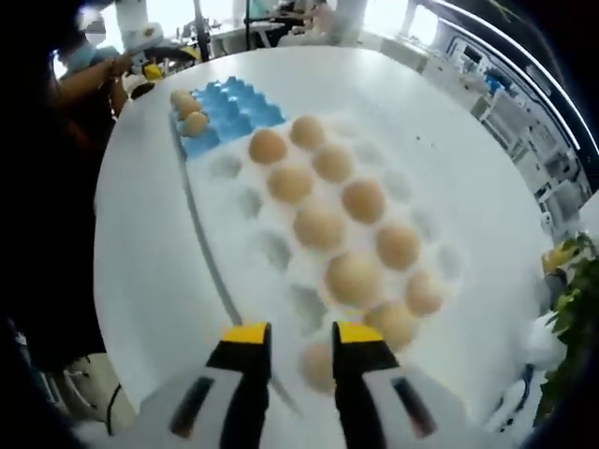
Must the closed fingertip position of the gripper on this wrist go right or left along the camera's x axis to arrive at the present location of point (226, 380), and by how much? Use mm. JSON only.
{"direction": "left", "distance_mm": 40}

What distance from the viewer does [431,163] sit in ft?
0.861

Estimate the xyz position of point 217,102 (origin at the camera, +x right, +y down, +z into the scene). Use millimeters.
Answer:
(-139, -211, 252)

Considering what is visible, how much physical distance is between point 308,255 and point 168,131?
32.5cm

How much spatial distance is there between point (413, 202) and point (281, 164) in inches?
6.19

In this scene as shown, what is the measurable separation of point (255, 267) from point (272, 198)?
0.063 meters

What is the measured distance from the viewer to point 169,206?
0.641 feet

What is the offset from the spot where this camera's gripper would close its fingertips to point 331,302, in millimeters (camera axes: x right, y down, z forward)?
(11, -2, 11)

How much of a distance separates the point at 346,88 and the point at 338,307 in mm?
437

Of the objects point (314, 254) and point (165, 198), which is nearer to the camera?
point (314, 254)

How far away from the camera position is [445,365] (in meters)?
0.134

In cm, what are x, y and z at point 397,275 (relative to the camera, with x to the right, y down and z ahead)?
(7.9, 3.7, 14.7)

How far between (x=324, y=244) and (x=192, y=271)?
0.420 feet

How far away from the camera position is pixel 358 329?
3.58 inches

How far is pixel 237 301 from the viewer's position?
138 mm

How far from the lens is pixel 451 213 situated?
0.726ft

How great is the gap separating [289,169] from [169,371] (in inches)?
9.24

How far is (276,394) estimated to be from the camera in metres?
0.127

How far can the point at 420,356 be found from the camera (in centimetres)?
14.1

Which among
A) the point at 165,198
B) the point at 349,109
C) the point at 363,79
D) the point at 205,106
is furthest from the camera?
the point at 363,79

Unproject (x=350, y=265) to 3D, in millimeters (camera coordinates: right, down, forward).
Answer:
(36, 26, 143)

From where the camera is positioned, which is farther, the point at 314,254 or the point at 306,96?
the point at 306,96

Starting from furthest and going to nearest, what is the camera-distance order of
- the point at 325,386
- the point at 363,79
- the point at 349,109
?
1. the point at 363,79
2. the point at 349,109
3. the point at 325,386

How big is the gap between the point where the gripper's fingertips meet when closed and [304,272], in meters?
0.032

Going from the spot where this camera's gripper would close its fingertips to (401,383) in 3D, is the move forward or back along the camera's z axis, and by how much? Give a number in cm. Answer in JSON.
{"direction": "back", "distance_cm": 8.0}

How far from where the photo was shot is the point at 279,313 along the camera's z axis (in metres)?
0.136

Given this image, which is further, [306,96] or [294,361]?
[306,96]
